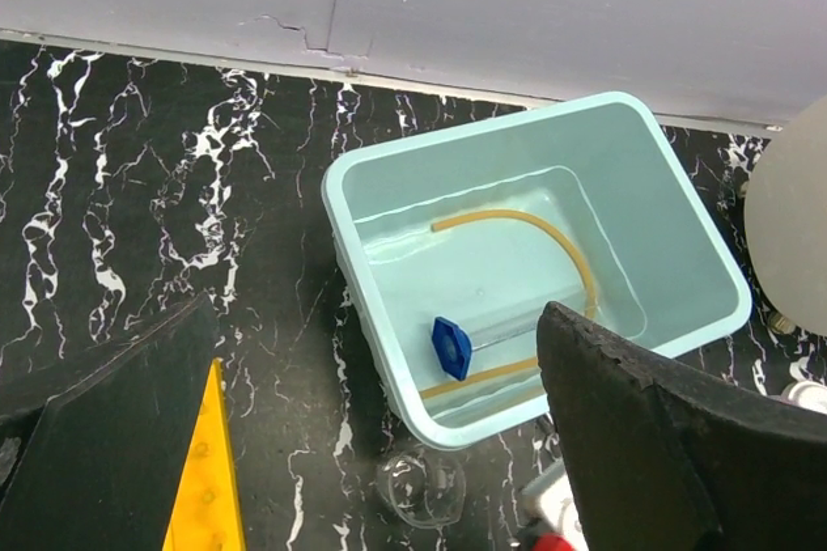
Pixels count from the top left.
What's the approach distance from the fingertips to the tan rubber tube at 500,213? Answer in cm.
30.7

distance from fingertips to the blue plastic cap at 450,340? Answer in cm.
34.9

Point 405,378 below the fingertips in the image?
yes

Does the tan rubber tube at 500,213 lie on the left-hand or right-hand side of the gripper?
right

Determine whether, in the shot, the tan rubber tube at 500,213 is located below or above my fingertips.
above

